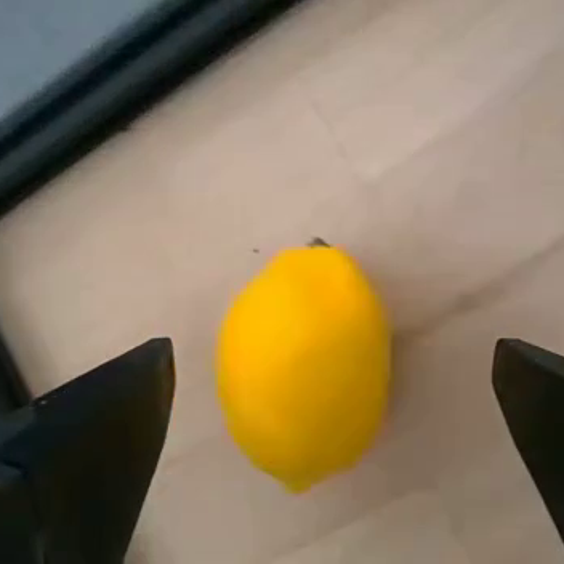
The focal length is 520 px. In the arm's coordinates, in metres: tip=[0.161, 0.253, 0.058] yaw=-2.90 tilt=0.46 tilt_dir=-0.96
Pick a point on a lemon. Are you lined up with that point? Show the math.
Lemon: at (305, 334)
Going straight down, the gripper lands at: (345, 362)
Gap right in the picture ≈ -0.011 m
Gap up in the picture ≈ 0.007 m
Picture right, in the arm's axes = (cos(yaw), sin(yaw)) = (cos(-2.90), sin(-2.90)) = (-0.971, -0.239)
Picture up, in the arm's axes = (-sin(yaw), cos(yaw)) = (0.239, -0.971)
Move = gap right × picture right + gap up × picture up = -0.011 × (-0.971, -0.239) + 0.007 × (0.239, -0.971) = (0.012, -0.004) m
Goal = tip + move = (0.161, 0.253) + (0.012, -0.004) = (0.173, 0.249) m
Distance to move = √(0.012² + (-0.004)²) = 0.013 m
Lined up (within 0.02 m)? 0.013 < 0.02, so yes
